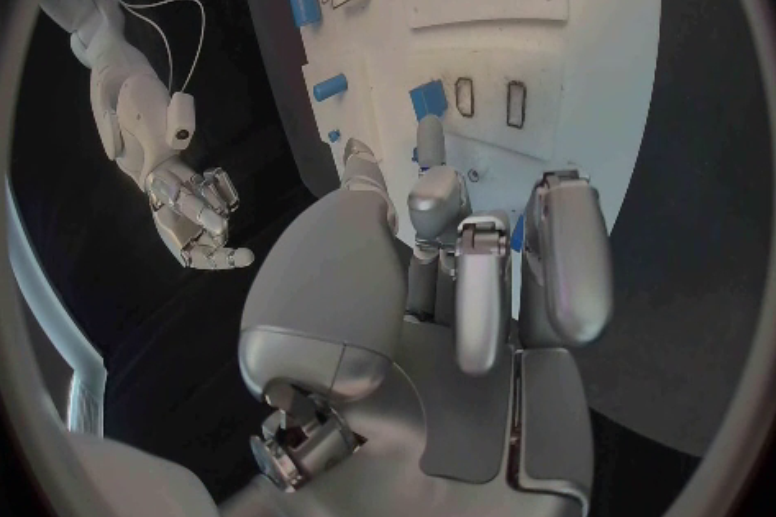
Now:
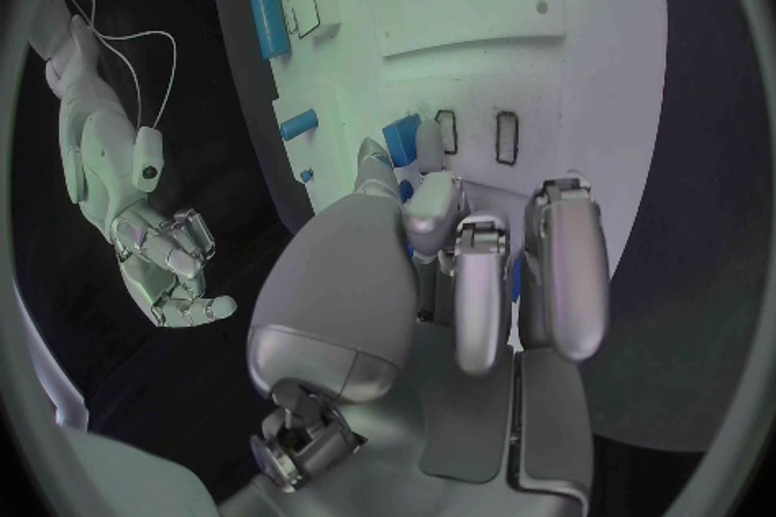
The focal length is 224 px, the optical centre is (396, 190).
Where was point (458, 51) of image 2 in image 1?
[477, 28]
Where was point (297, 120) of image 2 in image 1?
[328, 83]
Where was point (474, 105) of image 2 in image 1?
[489, 75]
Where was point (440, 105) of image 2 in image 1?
[460, 73]
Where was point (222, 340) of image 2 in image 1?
[239, 294]
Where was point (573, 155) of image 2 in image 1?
[573, 123]
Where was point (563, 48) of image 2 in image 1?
[566, 30]
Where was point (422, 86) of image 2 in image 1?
[445, 55]
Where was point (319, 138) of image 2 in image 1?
[348, 100]
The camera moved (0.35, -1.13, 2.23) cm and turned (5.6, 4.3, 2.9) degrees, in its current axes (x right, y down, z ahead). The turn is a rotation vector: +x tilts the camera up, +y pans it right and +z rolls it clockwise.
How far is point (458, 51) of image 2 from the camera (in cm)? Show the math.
Match in image 1: (477, 28)
Lens distortion: too large to triangulate
Depth by eye ~ 11.4 cm
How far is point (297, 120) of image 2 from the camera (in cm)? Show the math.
Match in image 1: (328, 83)
Lens distortion: too large to triangulate
Depth by eye ~ 20.2 cm
